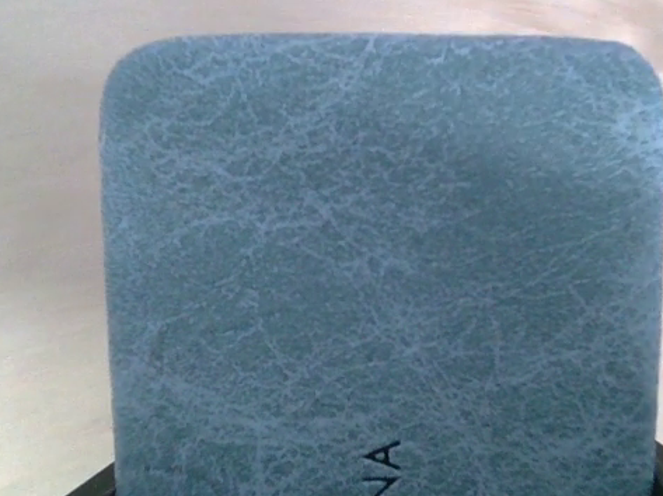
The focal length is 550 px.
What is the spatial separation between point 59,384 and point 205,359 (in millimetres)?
117

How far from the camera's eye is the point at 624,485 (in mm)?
62

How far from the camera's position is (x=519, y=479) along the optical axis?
0.060 metres

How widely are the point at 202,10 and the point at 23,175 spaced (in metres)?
0.071

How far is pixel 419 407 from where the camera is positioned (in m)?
0.060

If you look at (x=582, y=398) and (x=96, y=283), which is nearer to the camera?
(x=582, y=398)

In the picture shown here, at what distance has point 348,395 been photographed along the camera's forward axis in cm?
6.0

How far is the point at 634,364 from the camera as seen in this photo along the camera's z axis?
59 mm

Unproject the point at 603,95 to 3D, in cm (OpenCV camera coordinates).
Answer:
(2.9, -1.7, 5.7)

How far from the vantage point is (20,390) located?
0.511 ft

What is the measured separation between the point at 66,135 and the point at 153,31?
40 mm

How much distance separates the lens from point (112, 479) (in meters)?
0.071

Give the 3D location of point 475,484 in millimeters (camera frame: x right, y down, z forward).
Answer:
(16, 27, 60)

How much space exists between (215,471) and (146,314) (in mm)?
19

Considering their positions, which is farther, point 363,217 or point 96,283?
point 96,283

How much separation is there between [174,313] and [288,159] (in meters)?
0.021

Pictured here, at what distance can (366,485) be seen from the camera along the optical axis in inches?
2.40

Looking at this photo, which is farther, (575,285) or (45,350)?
(45,350)

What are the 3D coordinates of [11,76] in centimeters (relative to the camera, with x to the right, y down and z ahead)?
(-8.9, -4.8, 16.0)

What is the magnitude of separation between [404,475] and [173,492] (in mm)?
26

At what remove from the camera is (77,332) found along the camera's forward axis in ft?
0.523
